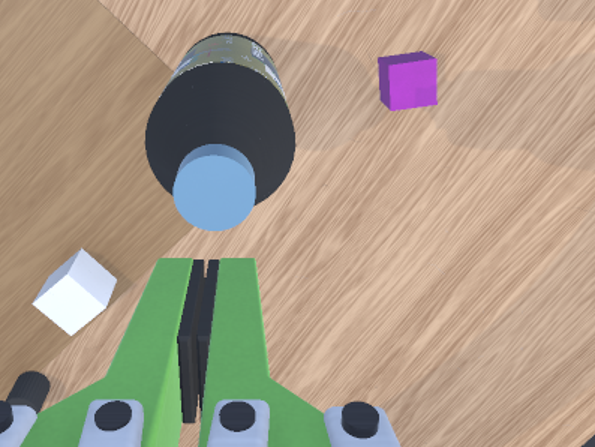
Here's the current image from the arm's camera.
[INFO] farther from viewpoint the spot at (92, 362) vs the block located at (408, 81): the spot at (92, 362)
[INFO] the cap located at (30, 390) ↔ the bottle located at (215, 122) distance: 13.3 inches
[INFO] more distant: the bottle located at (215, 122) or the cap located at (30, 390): the cap
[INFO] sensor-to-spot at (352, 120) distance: 15.2 inches
